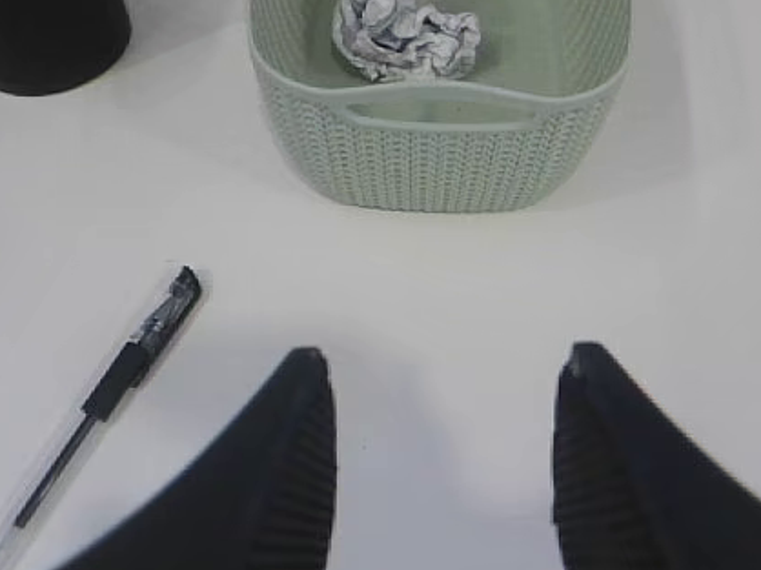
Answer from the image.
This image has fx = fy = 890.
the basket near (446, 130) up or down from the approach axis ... down
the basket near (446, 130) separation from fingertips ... 21.3 cm
